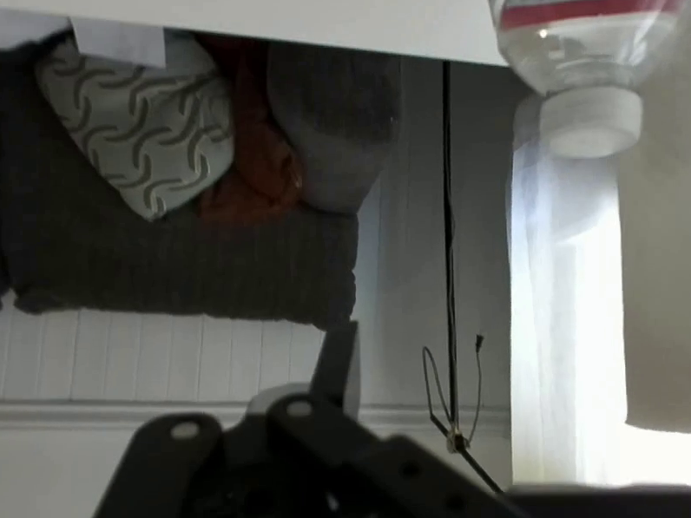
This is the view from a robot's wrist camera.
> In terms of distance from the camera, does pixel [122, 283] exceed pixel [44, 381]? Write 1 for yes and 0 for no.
0
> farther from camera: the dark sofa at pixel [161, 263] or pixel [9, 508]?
pixel [9, 508]
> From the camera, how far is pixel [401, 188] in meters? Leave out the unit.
1.81
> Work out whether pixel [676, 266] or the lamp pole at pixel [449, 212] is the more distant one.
lamp pole at pixel [449, 212]
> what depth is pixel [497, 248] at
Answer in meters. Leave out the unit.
1.78
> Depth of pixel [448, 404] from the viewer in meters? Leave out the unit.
1.80
